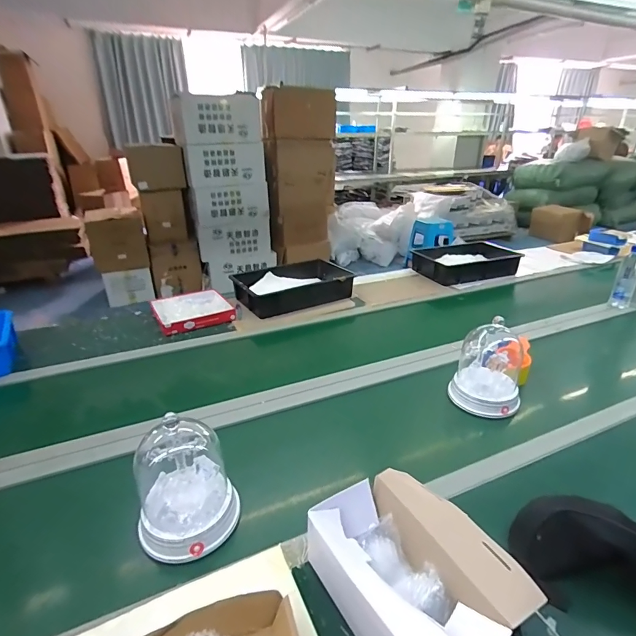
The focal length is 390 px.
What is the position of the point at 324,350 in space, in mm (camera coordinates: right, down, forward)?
(25, 123, 1476)

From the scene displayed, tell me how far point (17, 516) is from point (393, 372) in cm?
84.2

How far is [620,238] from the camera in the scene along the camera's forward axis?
73.77 inches

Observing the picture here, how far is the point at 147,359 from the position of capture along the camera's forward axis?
3.690ft

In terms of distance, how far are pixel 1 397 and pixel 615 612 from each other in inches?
51.94

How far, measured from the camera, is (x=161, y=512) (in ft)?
1.925

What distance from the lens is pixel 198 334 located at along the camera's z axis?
1.248 metres

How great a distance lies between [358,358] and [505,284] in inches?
27.77

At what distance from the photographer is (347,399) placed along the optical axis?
940mm

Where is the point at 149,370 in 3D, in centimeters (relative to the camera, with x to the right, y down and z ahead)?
(-48.2, 15.0, 111.0)

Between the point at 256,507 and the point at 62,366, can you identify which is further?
the point at 62,366

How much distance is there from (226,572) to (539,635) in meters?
0.411

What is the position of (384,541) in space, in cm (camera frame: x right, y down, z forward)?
(9.0, 30.1, 52.1)

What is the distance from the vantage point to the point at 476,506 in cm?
64.7

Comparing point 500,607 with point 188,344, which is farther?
point 188,344

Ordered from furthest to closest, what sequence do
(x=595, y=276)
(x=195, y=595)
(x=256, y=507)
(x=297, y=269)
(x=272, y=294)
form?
(x=595, y=276), (x=297, y=269), (x=272, y=294), (x=256, y=507), (x=195, y=595)

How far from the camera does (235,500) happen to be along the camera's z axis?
636 mm

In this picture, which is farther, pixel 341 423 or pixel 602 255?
pixel 602 255

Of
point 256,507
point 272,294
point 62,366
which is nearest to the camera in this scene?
point 256,507

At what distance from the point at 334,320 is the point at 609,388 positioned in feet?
3.475

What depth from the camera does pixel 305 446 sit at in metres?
0.909

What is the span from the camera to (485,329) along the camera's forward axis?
35.12 inches

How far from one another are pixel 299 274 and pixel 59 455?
42.24 inches
